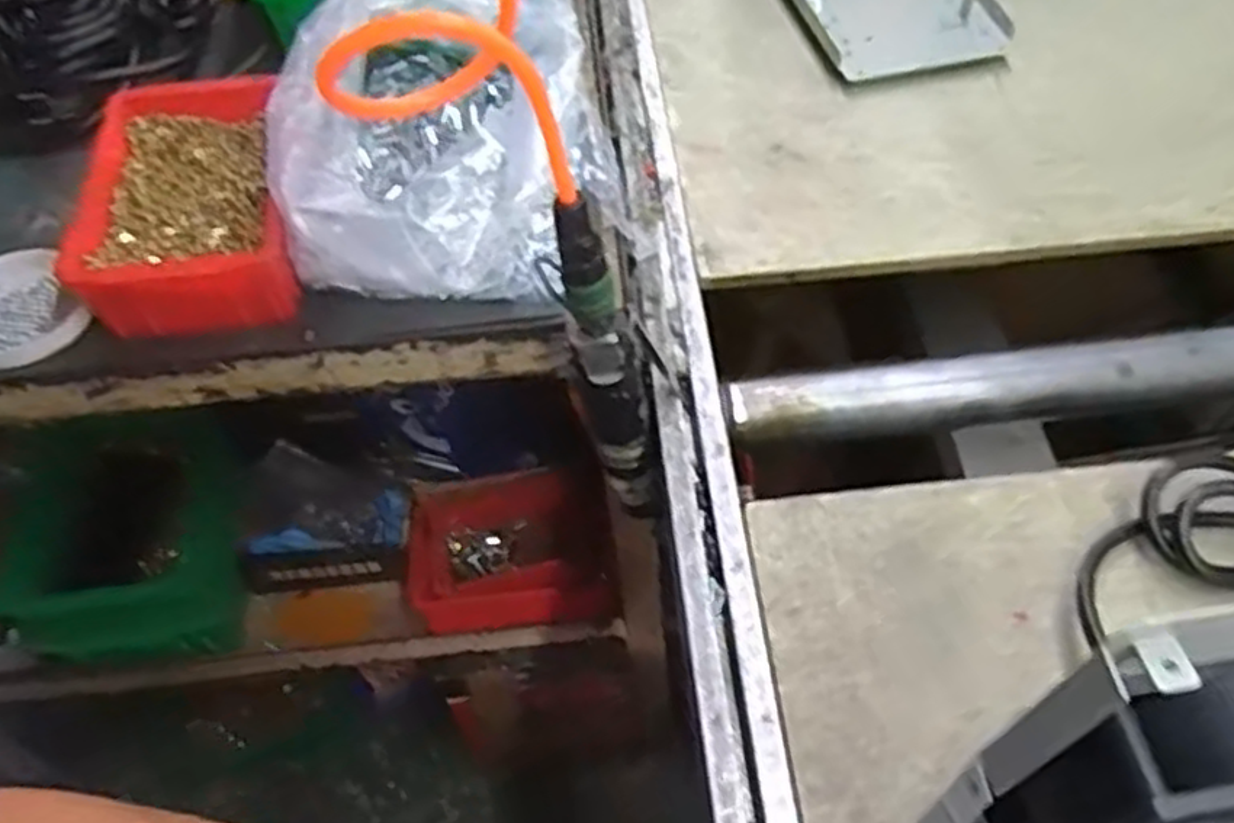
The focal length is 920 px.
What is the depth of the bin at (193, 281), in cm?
64.4
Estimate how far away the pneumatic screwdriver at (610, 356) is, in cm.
57.4
